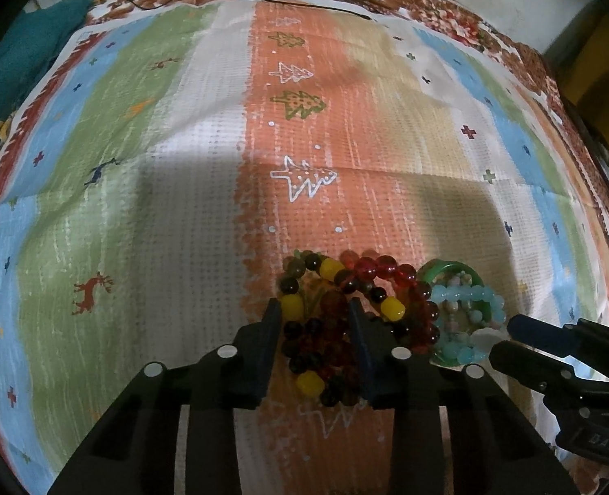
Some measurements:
Input: I need to know which is nearer the camera, the spot at (388, 109) or the spot at (260, 186). Use a full sentence.
Output: From the camera's viewpoint, the closer of the spot at (388, 109) and the spot at (260, 186) is the spot at (260, 186).
Input: Estimate the true distance between the spot at (509, 217) and the spot at (434, 299). Use a full sentence.
Output: The estimated distance from the spot at (434, 299) to the spot at (509, 217) is 0.138 meters.
Input: What's the distance from my viewpoint to the spot at (509, 217)? Use a full sentence.
Output: The spot at (509, 217) has a depth from the camera of 0.182 meters.
Input: Guess how far the spot at (434, 299) is from the lens. Use a full sentence.
Output: The range from the camera to the spot at (434, 299) is 0.141 meters.
Input: what's the gap in depth from the spot at (507, 205) to the spot at (301, 40)
Use a full sentence.
Output: With the spot at (507, 205) set to zero depth, the spot at (301, 40) sits at 0.035 meters.
Input: What is the direct line distance between the spot at (301, 40) and the spot at (276, 49)? Use a full sentence.
Output: As the crow flies, the spot at (301, 40) to the spot at (276, 49) is 0.042 meters.
Input: In this picture, how far from the camera is the spot at (276, 49)? Use a full sentence.
Output: From the viewpoint of this photo, the spot at (276, 49) is 0.207 meters away.
Input: What is the direct line distance between the spot at (388, 109) and the spot at (507, 205)? Use a full sentence.
Output: The 3D distance between the spot at (388, 109) and the spot at (507, 205) comes to 0.151 meters.
